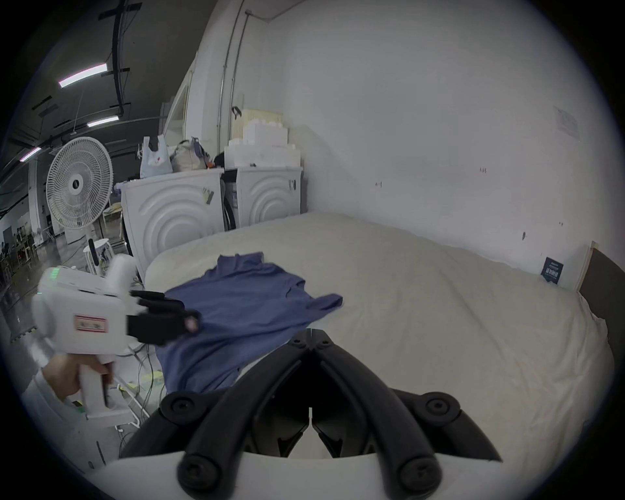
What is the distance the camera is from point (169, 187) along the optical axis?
700 mm

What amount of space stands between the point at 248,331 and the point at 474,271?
0.80 metres

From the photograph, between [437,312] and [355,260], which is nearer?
[437,312]

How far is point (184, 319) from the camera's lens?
0.20m

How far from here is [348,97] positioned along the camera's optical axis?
3.434 feet

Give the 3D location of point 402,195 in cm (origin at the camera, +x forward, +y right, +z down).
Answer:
(103.9, 56.2, -34.5)

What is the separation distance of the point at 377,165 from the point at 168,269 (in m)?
1.27

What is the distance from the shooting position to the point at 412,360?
0.866 ft

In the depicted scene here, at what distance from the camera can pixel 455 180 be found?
31.12 inches

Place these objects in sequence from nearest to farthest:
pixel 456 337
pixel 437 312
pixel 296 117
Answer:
pixel 456 337, pixel 437 312, pixel 296 117

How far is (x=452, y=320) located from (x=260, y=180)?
1.19 metres

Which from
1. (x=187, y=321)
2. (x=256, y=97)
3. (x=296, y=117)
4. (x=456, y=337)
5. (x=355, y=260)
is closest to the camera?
(x=187, y=321)

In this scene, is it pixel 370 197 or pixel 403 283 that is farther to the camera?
pixel 370 197

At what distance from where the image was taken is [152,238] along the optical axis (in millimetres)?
694

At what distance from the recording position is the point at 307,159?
1461mm

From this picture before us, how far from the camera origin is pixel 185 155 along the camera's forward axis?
2.605 ft

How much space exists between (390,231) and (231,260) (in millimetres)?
814

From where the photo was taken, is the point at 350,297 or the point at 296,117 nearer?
the point at 350,297

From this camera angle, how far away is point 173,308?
22.0cm

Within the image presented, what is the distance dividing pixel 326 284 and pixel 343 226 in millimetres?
566

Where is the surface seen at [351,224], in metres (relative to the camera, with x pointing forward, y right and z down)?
(1.046, 0.226, -0.151)

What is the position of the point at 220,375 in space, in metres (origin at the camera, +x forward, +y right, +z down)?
(0.235, -0.153, 0.207)

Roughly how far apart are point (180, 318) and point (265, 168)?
44.00 inches
